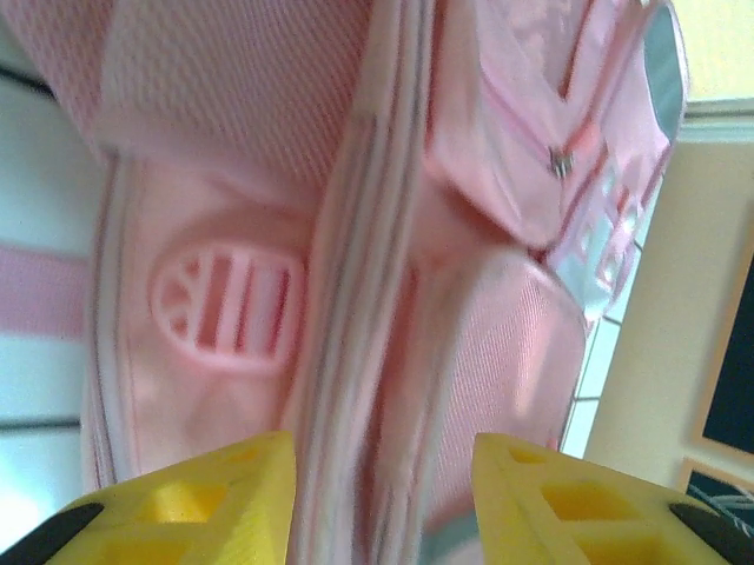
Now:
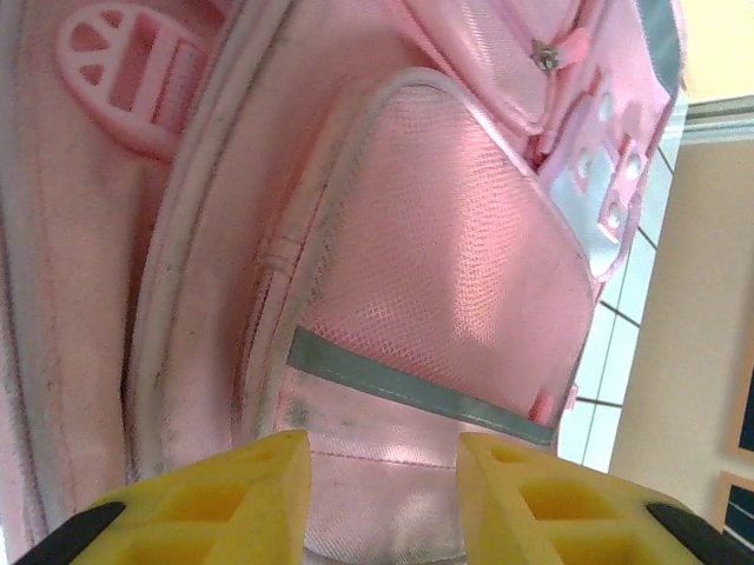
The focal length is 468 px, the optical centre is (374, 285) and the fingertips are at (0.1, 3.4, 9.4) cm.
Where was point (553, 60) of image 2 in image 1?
[568, 165]
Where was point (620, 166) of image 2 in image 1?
[618, 222]
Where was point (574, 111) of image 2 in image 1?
[581, 197]
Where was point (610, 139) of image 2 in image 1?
[611, 203]
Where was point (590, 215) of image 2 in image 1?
[589, 273]
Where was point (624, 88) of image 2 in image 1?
[627, 148]
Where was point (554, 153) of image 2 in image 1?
[561, 241]
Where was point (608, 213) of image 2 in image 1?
[605, 266]
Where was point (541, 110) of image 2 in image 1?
[556, 217]
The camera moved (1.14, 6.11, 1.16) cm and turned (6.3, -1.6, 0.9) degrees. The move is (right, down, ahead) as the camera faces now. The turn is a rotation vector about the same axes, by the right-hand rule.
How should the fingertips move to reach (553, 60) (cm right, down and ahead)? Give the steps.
Match in image 1: (568, 165)
Lens distortion: small
Corrected for the turn = (568, 165) rotated by (-6.3, 1.6, -0.9) degrees = (577, 214)
Disparity in y = 214 - 60 = 154 px
Pixels from centre = 214 - 285 = -71 px
Depth = (focal length × move down - pixels from centre × move ahead) / disparity = (468 × 6.11 - (-71) × 1.16) / 154 = (2859.48 - (-82.36)) / 154 = 2941.84 / 154 = 19.1 cm
Right of the camera ≈ 7.4 cm
Down from the camera ≈ -9.3 cm
From the fingertips = (right, down, depth) - fingertips = (7.4, -9.3, 19.1) - (0.1, 3.4, 9.4) = (7.3, -12.7, 9.7) cm
If I closed now, would that point be between the fingertips? no
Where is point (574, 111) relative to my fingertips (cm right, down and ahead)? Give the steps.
Match in image 1: (581, 197)
Lens distortion: small
Corrected for the turn = (581, 197) rotated by (-6.3, 1.6, -0.9) degrees = (593, 245)
Disparity in y = 245 - 111 = 134 px
Pixels from centre = 245 - 285 = -40 px
Depth = (focal length × move down - pixels from centre × move ahead) / disparity = (468 × 6.11 - (-40) × 1.16) / 134 = (2859.48 - (-46.4)) / 134 = 2905.88 / 134 = 21.7 cm
Right of the camera = (x - centre x) × depth / focal length = (574 - 374) × 21.7 / 468 = 9.3 cm
Down from the camera = (y - centre y) × depth / focal length = (111 - 285) × 21.7 / 468 = -8.1 cm
From the fingertips = (right, down, depth) - fingertips = (9.3, -8.1, 21.7) - (0.1, 3.4, 9.4) = (9.2, -11.5, 12.3) cm
If I closed now, would that point be between the fingertips? no
